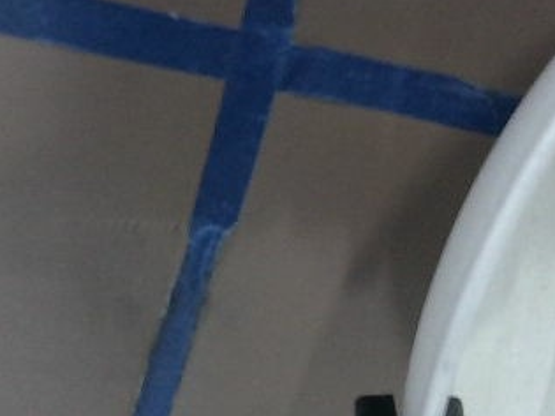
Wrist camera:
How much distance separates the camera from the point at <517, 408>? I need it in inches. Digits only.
7.0
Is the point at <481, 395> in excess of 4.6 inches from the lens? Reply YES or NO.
YES
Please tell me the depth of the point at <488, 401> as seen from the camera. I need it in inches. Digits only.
6.8
